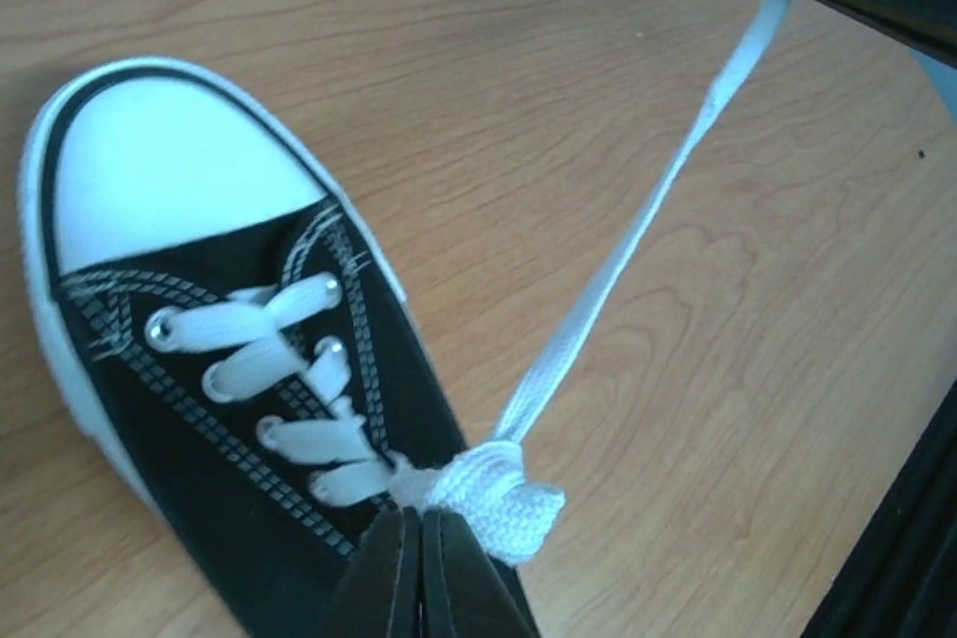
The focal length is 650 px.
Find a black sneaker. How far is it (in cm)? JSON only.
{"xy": [232, 347], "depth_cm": 14.9}
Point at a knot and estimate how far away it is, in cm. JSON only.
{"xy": [511, 513], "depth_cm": 10.7}
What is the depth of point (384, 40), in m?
0.246
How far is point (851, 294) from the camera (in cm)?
34.2
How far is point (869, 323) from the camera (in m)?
0.341
